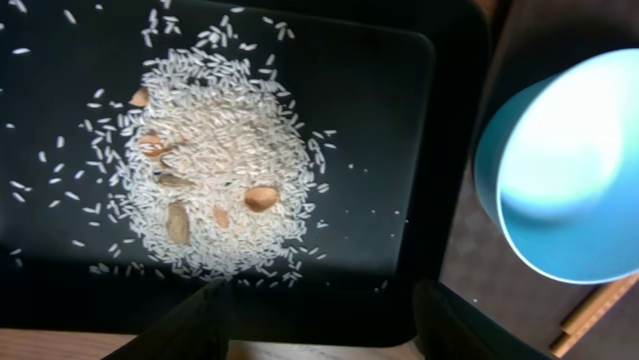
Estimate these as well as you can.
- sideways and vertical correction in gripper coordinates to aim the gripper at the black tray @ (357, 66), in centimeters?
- right: 2.1 cm, up: 4.9 cm
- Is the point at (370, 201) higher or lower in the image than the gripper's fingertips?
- higher
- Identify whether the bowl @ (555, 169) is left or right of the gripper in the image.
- right
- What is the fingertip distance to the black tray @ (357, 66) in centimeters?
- 13.4 cm
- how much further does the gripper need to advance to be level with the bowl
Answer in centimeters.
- 11.8 cm
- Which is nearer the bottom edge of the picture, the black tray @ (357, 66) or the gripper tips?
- the gripper tips
